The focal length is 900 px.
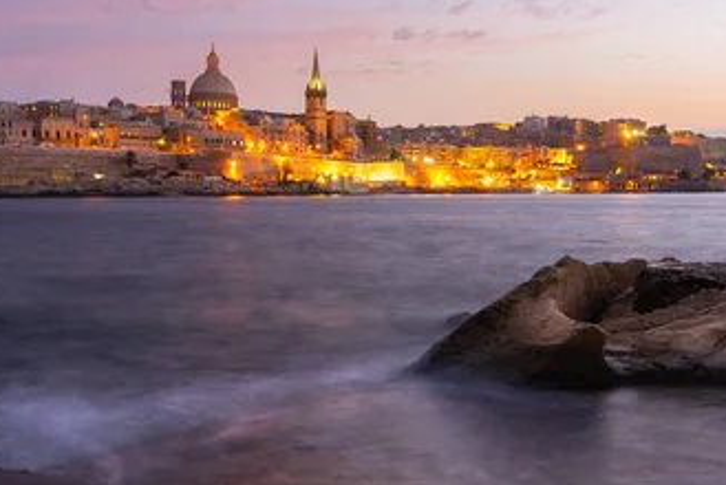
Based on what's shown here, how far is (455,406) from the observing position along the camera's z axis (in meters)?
6.32

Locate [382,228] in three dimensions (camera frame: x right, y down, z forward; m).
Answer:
(0.90, -0.64, 40.03)

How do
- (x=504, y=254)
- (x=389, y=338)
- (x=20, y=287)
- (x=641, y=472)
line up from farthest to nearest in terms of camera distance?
1. (x=504, y=254)
2. (x=20, y=287)
3. (x=389, y=338)
4. (x=641, y=472)

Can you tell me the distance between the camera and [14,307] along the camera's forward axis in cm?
1376

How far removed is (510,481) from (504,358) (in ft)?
6.30

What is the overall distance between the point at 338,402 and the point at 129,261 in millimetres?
16789

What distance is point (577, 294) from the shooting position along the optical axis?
8.62 m

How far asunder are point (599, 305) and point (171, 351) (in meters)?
4.54

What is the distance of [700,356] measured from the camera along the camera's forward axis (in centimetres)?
670

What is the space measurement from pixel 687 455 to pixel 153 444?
126 inches

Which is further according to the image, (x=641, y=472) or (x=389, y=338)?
(x=389, y=338)

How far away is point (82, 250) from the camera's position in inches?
1031

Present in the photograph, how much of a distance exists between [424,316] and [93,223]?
31.7m

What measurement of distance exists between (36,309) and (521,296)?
8.88 m

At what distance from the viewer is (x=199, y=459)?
5316 millimetres

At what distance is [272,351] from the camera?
954 cm

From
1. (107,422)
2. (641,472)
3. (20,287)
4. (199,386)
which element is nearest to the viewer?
(641,472)

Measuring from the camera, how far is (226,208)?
64653 mm

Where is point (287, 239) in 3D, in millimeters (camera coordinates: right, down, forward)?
(-2662, -125, 32432)

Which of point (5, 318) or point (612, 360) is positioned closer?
point (612, 360)

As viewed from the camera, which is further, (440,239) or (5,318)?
(440,239)

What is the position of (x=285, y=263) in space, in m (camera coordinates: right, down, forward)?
(-1.87, 0.51, 22.19)

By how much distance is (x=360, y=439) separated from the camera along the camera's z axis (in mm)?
5664
